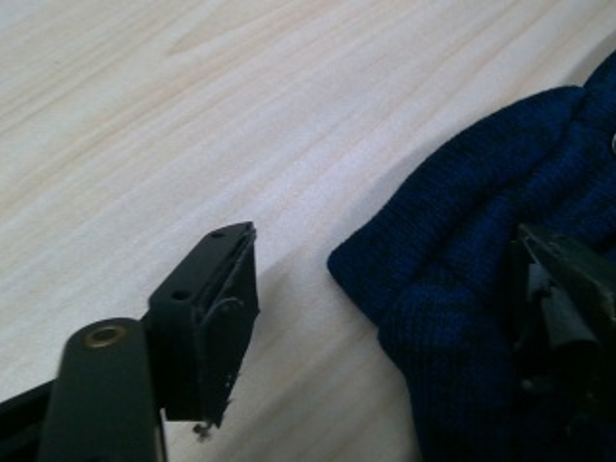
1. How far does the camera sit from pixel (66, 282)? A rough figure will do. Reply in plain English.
Pixel (66, 282) appears at a camera distance of 12 cm.
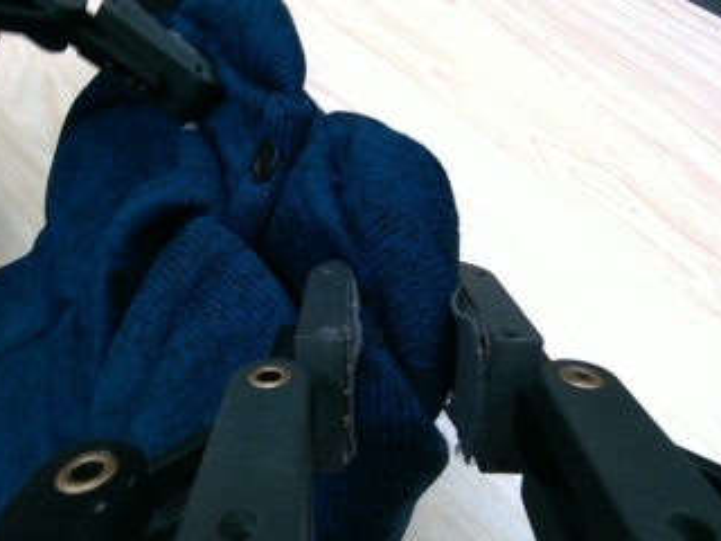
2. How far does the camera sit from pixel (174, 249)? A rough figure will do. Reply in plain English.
Pixel (174, 249) appears at a camera distance of 10 cm.
